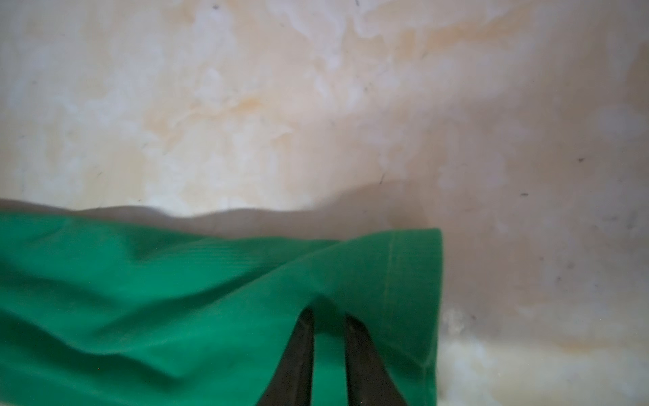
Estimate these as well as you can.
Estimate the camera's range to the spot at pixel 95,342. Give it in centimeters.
12.3

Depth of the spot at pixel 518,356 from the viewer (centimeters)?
9.9

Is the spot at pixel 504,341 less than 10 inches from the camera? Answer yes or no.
Yes

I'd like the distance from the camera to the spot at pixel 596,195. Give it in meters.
0.088

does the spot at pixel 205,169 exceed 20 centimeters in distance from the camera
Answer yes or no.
No

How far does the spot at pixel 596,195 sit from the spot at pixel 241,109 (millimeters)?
157

